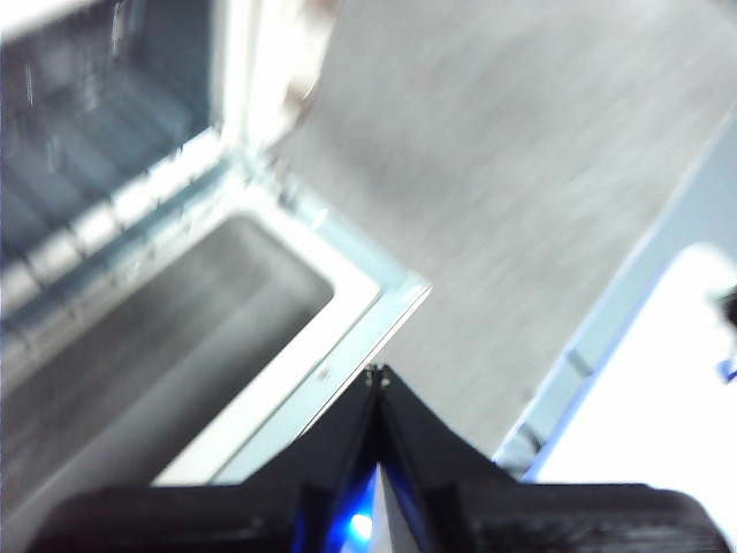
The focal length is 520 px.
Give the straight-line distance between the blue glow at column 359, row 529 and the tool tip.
31 millimetres.
